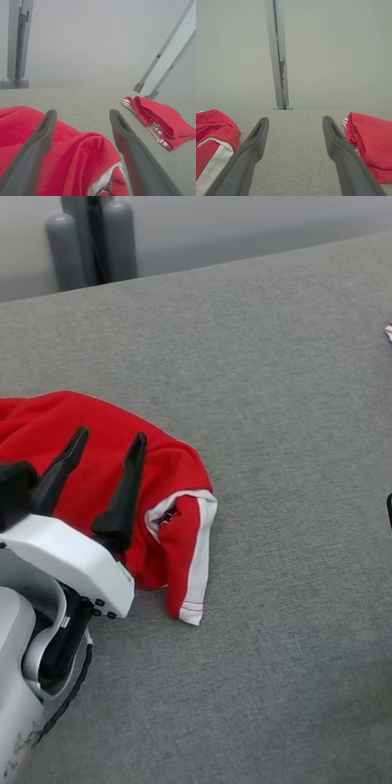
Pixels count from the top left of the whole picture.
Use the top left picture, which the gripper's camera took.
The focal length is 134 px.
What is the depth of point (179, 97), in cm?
87.3
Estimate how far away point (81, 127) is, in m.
0.27
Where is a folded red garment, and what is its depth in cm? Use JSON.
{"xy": [164, 117], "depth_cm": 35.7}
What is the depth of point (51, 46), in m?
0.56
